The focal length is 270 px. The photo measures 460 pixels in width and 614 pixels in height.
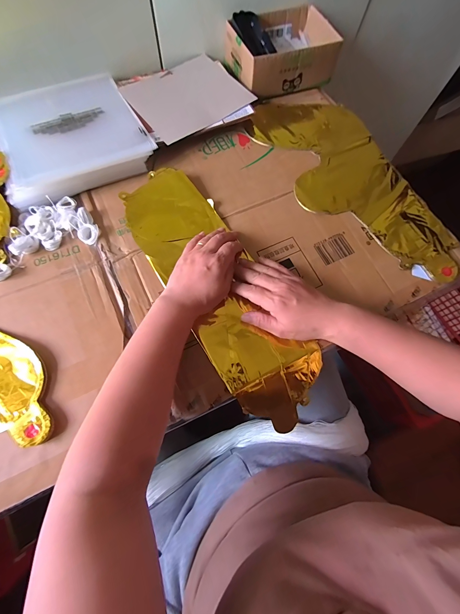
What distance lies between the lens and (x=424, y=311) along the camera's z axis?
815 mm

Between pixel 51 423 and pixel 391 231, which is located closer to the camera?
pixel 51 423

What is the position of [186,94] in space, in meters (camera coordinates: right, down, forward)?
(-0.078, -0.385, 0.485)

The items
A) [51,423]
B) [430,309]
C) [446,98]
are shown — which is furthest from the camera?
[446,98]

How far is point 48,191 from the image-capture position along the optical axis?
396 mm

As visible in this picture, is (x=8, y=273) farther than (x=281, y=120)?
No

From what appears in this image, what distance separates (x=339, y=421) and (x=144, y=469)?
33.5cm

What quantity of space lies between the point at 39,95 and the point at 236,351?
0.554 meters

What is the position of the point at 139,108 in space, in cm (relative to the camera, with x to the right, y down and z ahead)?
(-15.8, -34.7, 46.7)

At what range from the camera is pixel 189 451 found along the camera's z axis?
0.442m

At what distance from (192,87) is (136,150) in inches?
7.31

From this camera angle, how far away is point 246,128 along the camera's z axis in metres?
0.500

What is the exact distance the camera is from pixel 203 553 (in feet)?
1.105

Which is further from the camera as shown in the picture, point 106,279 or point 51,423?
point 106,279

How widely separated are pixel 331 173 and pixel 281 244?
0.168 meters

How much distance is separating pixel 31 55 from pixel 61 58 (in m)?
0.051

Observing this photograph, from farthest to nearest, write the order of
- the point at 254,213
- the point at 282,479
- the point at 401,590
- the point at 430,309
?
the point at 430,309, the point at 254,213, the point at 282,479, the point at 401,590

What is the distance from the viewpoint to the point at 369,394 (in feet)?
2.221

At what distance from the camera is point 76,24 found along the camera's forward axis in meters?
0.516

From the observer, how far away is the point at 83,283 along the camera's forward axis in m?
0.378

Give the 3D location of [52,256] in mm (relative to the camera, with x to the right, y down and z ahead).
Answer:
(-262, -75, 395)

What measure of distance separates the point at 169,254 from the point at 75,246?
14.4cm

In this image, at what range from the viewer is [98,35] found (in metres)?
0.533
